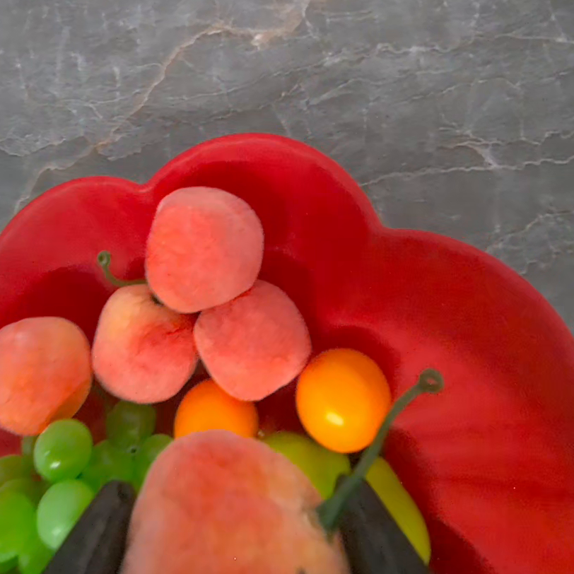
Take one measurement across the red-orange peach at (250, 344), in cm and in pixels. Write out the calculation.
Real size ≈ 3.8 cm
Edge pixels: (207, 370), (301, 315)
Size in the image = √((301 − 207)² + (370 − 315)²) = 109 px
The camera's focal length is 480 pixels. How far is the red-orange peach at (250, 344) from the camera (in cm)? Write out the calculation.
Distance = focal length × real size ÷ size in the image = 480 × 3.8 ÷ 109 = 16.7 cm
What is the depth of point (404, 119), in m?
0.204
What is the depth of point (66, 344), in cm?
17.7
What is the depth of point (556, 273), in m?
0.175
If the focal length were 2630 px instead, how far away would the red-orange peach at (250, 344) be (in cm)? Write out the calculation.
Distance = focal length × real size ÷ size in the image = 2630 × 3.8 ÷ 109 = 91.7 cm
